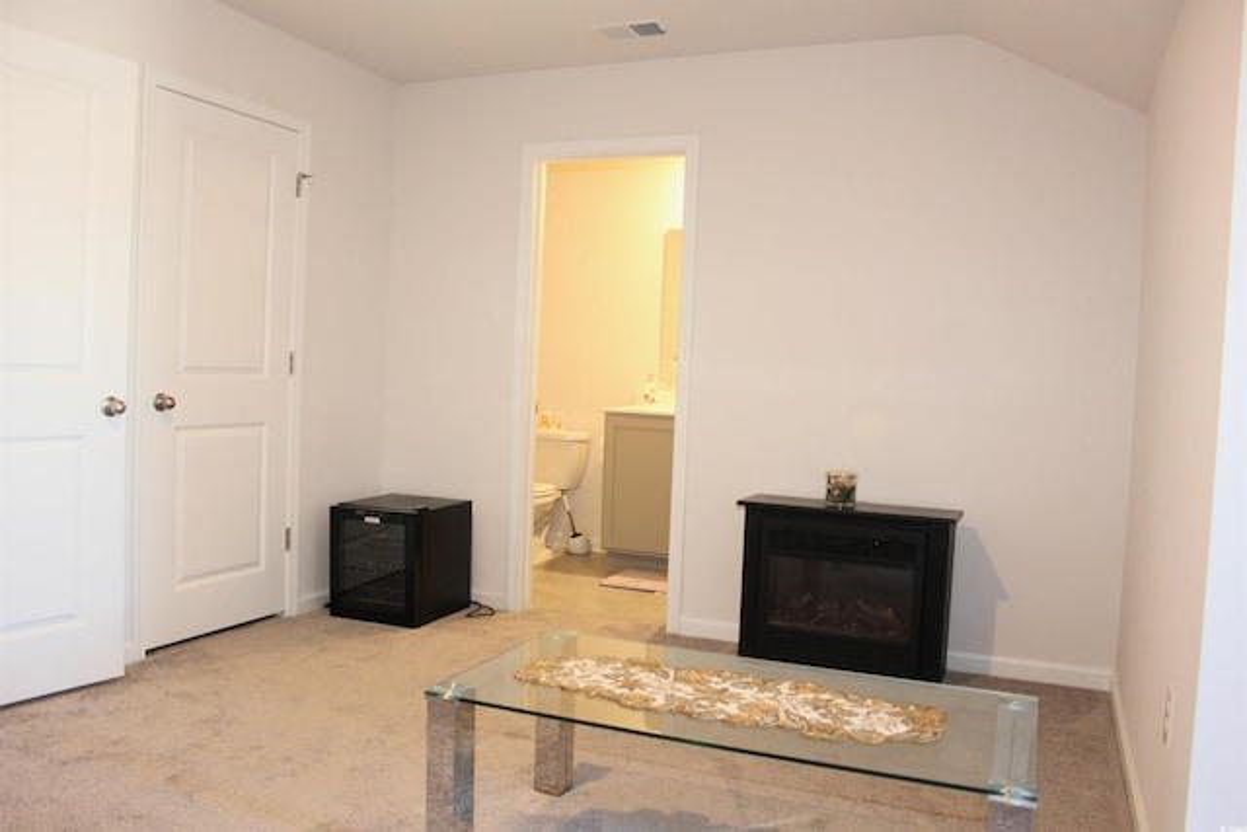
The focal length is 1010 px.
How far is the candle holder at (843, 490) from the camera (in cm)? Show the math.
Opposite edges: (841, 470), (841, 509)
Actual size: about 14.7 cm
Size in the image = 509 - 470 = 39 px
Distance = focal length * actual size / size in the image = 1010 * 14.7 / 39 = 380.7 cm
